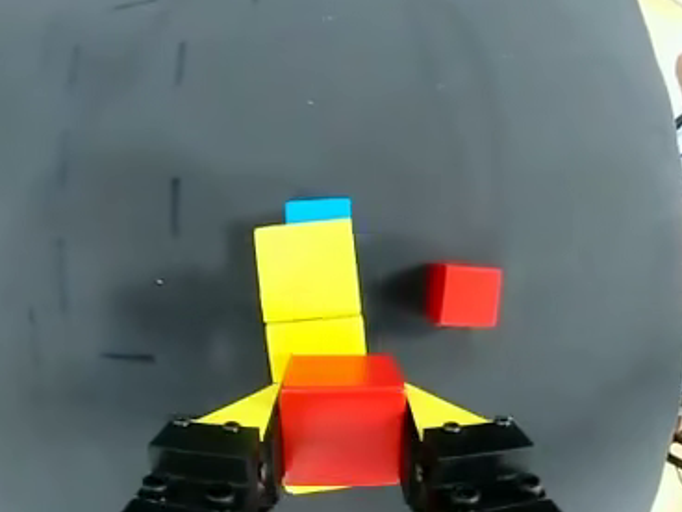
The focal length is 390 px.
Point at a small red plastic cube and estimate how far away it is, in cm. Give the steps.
Position in the image: (460, 290)
Endpoints: (461, 325), (465, 266)
Apparent span = √((465 - 461)² + (325 - 266)²) = 59 px
Real span ≈ 2.9 cm
Depth = focal length × real span / apparent span = 390 × 2.9 / 59 = 19.2 cm
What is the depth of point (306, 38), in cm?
21.4
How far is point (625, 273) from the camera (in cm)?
22.2
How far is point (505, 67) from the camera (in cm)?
22.2
